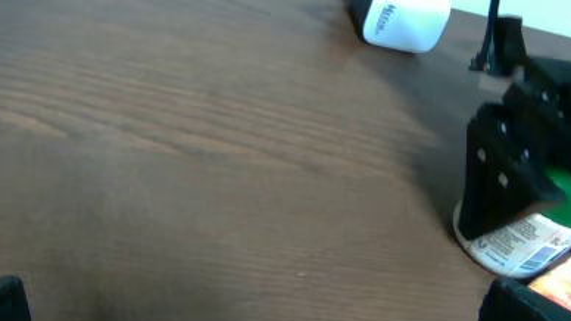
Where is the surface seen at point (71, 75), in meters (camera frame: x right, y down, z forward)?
(-0.156, -0.061, 0.333)

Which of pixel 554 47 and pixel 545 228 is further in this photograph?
pixel 554 47

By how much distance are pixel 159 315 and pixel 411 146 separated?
253 mm

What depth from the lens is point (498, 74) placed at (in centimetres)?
32.3

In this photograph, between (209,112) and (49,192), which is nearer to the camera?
(49,192)

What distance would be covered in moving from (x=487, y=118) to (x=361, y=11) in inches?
10.72

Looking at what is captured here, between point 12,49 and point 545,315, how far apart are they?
36.6cm

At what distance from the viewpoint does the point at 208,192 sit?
0.987 ft

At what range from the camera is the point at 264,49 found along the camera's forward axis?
1.446 feet

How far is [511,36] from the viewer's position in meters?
0.32

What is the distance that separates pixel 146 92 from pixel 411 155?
21.5cm

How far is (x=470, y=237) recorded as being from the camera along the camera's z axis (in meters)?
0.32

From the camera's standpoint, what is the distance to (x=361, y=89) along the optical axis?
1.452ft

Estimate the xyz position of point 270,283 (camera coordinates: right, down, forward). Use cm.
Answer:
(-0.9, 6.8, 27.0)

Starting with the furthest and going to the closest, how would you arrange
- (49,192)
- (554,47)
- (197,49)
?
(554,47) → (197,49) → (49,192)

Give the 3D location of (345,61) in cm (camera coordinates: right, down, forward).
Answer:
(5.8, -9.8, 47.1)

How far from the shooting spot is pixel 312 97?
0.41 m

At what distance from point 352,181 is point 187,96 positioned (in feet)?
0.45

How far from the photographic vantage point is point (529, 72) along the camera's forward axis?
29.7 cm

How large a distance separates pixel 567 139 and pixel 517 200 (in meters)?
0.04

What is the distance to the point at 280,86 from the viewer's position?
40.7cm

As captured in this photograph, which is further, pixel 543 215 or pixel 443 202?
pixel 443 202

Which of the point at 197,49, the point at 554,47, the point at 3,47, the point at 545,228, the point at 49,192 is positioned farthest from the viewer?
the point at 554,47
